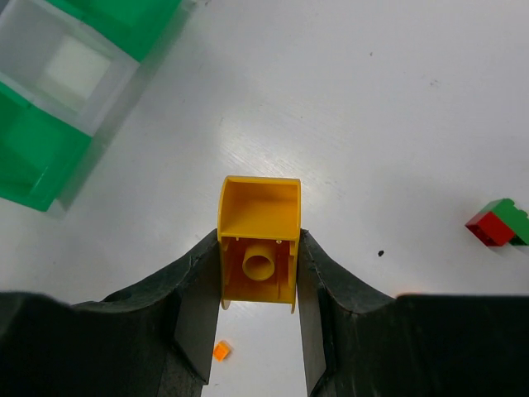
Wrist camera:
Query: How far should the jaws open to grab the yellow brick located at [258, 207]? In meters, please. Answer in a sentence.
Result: The width of the yellow brick located at [258, 207] is 0.032 m.
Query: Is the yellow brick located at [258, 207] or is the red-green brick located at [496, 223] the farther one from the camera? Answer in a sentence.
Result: Ranking the yellow brick located at [258, 207] and the red-green brick located at [496, 223] by depth, the farther comes out as the red-green brick.
